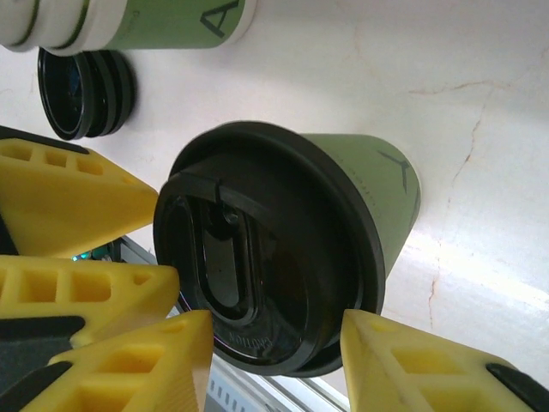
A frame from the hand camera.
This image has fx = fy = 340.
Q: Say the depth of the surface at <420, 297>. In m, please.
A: Roughly 0.195 m.
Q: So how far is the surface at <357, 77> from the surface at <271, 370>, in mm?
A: My estimate is 153 mm.
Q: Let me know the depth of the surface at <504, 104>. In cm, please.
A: Depth: 14.9 cm.
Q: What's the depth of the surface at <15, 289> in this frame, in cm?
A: Roughly 8.0 cm.
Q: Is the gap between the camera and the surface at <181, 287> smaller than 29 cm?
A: Yes.
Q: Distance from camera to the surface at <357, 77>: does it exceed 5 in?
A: Yes.
